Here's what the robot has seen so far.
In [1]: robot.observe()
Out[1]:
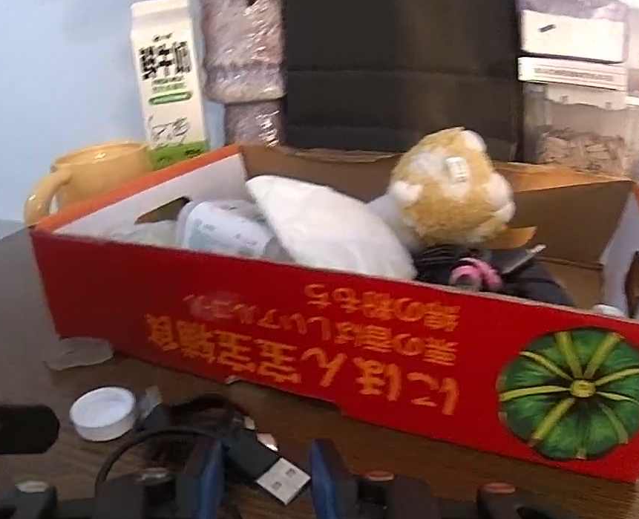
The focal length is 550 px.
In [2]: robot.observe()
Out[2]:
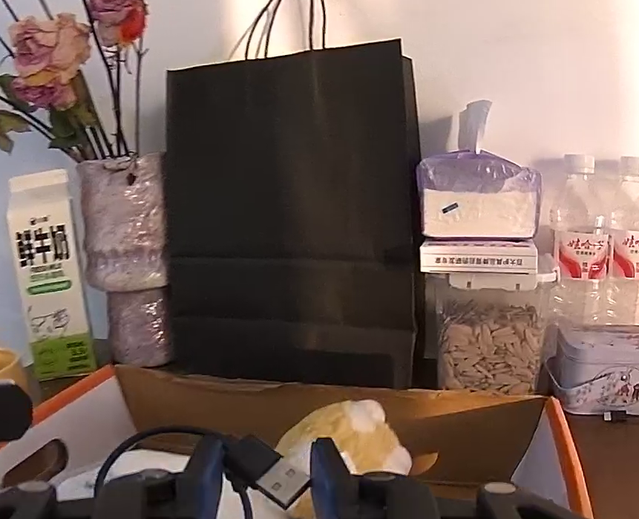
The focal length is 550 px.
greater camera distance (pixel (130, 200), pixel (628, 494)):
pixel (130, 200)
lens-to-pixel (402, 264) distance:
0.493 m
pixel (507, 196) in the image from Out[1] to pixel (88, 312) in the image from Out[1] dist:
0.233 m
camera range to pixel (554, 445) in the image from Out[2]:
0.280 m
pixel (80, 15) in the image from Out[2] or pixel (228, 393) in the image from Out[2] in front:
pixel (228, 393) in the image from Out[2]
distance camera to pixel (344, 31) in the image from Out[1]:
0.563 m
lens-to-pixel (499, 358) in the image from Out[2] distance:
0.478 m
